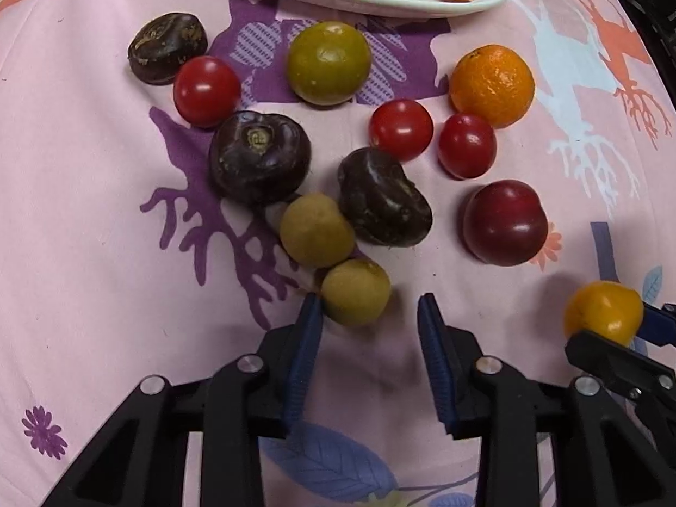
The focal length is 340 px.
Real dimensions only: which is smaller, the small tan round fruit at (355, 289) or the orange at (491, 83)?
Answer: The small tan round fruit.
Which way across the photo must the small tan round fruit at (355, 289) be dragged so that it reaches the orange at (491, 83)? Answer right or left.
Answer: Right.
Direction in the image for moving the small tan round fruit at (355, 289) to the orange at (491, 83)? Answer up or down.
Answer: Up.
